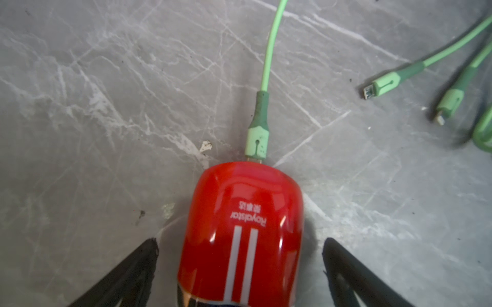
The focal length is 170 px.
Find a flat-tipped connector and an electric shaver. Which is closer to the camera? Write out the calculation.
Flat-tipped connector: at (381, 85), depth ~ 10.1 cm
Electric shaver: at (244, 212), depth ~ 7.2 cm
Comparison: 7.2 < 10.1
Closer: electric shaver
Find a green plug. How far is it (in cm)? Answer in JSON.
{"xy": [256, 140], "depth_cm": 9.9}
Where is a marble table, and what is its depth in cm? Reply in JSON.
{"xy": [106, 93], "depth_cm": 10.5}
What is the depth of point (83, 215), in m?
0.102
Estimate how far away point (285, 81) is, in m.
0.106
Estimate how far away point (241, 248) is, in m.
0.070
